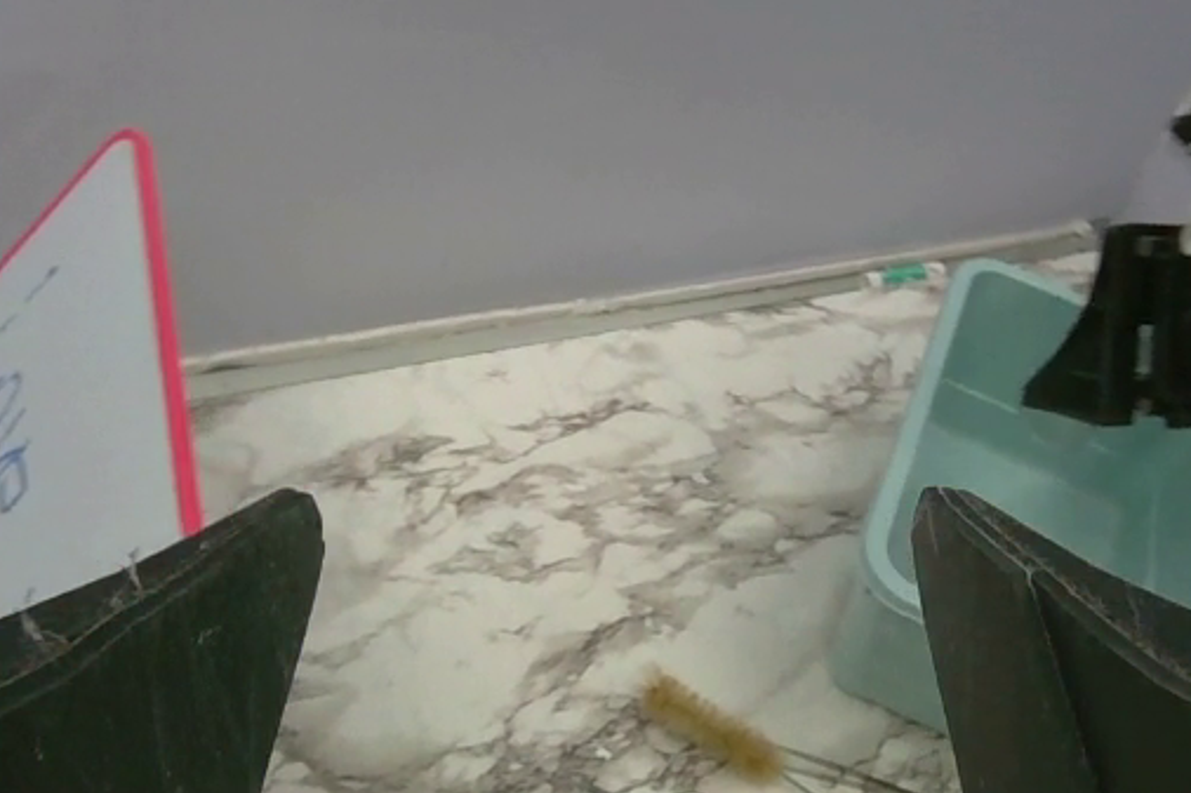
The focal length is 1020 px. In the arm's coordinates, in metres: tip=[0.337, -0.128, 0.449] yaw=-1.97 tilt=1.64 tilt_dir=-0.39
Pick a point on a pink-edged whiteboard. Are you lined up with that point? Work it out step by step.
Pink-edged whiteboard: at (5, 478)
Going straight down, the gripper lands: below the picture
Error right in the picture ≈ -0.230 m
Error up in the picture ≈ 0.182 m
Picture right, in the arm's axes = (cos(yaw), sin(yaw)) = (cos(-1.97), sin(-1.97)) = (-0.389, -0.921)
Picture up, in the arm's axes = (-sin(yaw), cos(yaw)) = (0.921, -0.389)
Move = error right × picture right + error up × picture up = -0.230 × (-0.389, -0.921) + 0.182 × (0.921, -0.389) = (0.257, 0.141) m
Target = tip + move = (0.337, -0.128) + (0.257, 0.141) = (0.594, 0.013) m
Distance to move = √(0.257² + 0.141²) = 0.293 m
Lined up (within 0.02 m)? 0.293 ≥ 0.02, so no
